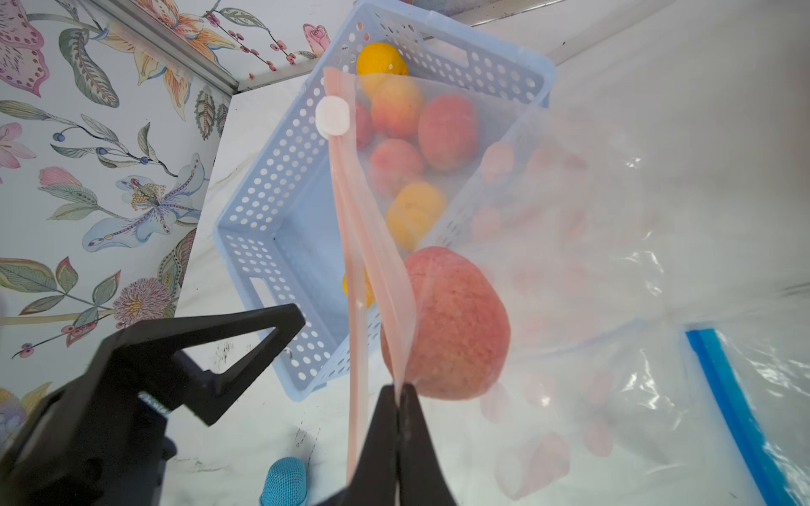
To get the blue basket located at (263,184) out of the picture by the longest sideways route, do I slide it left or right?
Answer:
right
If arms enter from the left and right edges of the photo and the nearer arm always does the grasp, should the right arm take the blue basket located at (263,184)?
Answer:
no
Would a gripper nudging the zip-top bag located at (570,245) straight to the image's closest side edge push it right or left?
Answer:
right
